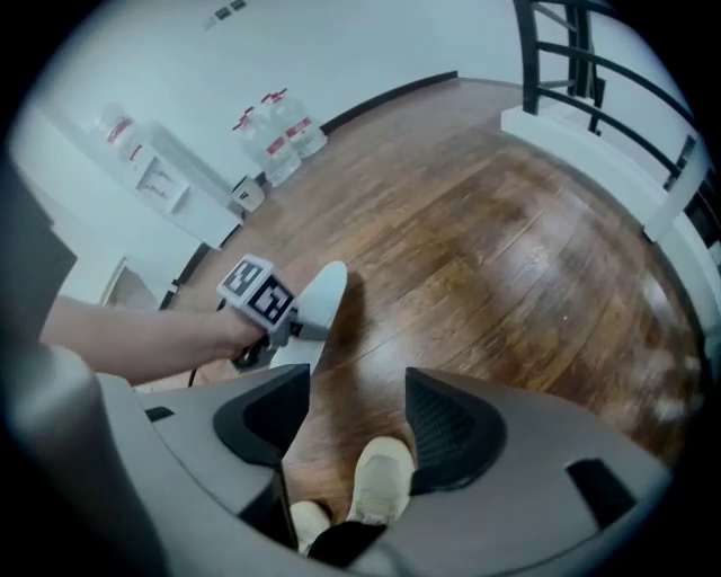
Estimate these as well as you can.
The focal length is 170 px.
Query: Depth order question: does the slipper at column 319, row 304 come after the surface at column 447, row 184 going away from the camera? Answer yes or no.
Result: no
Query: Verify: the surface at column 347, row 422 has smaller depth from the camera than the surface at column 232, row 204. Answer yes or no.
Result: yes
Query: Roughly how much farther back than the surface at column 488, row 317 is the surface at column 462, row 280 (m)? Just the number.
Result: 0.052
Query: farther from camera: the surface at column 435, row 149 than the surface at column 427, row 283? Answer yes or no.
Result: yes
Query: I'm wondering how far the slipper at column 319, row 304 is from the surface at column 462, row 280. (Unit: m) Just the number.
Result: 0.323
